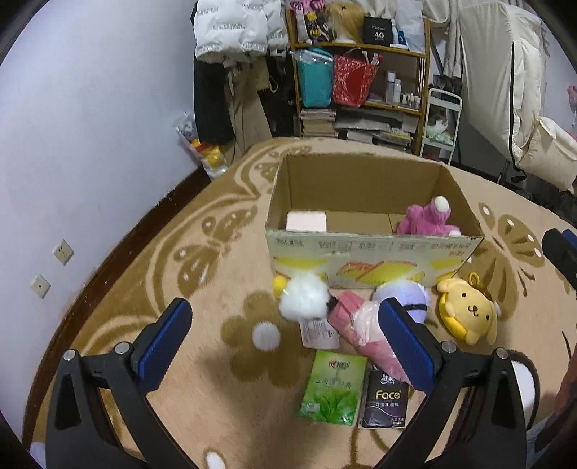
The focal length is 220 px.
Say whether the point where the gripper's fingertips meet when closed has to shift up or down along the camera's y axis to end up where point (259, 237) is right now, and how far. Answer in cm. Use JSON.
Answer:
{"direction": "up", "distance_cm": 3.2}

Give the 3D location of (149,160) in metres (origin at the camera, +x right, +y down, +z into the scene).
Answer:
(-0.703, -0.386, 0.948)

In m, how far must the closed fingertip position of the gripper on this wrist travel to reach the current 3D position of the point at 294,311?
0.098

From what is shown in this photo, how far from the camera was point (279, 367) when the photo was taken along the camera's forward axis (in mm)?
210

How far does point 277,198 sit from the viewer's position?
252 millimetres

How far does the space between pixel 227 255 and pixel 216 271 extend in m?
0.030

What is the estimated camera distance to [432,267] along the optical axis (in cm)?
21.9

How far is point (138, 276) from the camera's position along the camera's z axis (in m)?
0.320

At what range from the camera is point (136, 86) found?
0.703 meters

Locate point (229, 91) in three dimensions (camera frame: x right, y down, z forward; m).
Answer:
(-0.274, -0.711, 0.913)

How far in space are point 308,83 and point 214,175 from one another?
742 millimetres

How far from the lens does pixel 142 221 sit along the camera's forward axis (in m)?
1.007

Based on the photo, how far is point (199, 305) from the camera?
27.0cm

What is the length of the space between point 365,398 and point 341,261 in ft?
0.477

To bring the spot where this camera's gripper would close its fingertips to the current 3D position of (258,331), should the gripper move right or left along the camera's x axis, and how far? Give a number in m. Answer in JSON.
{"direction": "left", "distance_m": 0.031}

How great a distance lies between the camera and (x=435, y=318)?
0.740ft

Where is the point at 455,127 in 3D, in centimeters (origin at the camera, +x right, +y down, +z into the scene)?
(89.9, -57.2, 81.7)

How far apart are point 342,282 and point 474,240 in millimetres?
168

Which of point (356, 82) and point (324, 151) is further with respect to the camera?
point (356, 82)

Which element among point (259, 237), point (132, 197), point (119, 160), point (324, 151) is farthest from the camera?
point (132, 197)

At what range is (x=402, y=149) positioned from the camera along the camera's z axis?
41.96 inches

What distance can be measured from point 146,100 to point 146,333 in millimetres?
1191

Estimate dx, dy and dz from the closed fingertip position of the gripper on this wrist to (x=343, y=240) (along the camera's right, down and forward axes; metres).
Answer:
(0.052, -0.030, 0.066)

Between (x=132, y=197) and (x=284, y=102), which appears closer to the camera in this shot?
(x=132, y=197)

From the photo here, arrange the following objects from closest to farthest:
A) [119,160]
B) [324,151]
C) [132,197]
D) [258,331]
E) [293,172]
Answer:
[258,331], [293,172], [324,151], [119,160], [132,197]

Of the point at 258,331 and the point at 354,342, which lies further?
the point at 258,331

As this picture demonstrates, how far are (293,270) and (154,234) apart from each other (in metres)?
1.129
